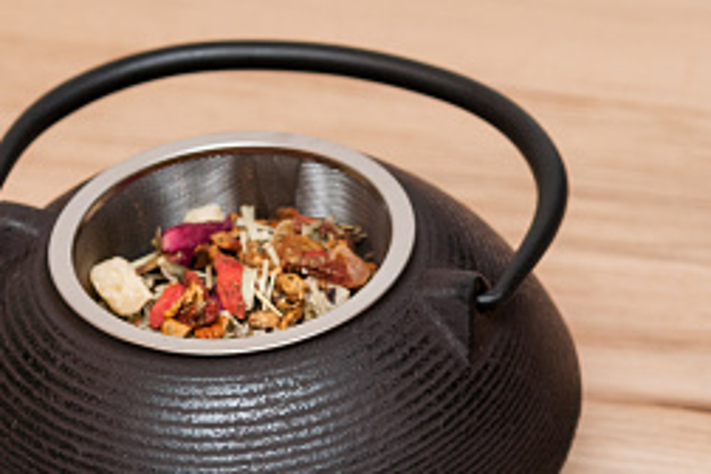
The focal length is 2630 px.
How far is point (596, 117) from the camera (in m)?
0.785
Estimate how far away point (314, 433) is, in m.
0.548
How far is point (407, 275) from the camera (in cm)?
56.9
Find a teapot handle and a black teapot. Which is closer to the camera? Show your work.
Teapot handle: at (311, 63), depth: about 60.3 cm
Black teapot: at (227, 427), depth: about 54.6 cm
Comparison: 54.6 < 60.3
Closer: black teapot
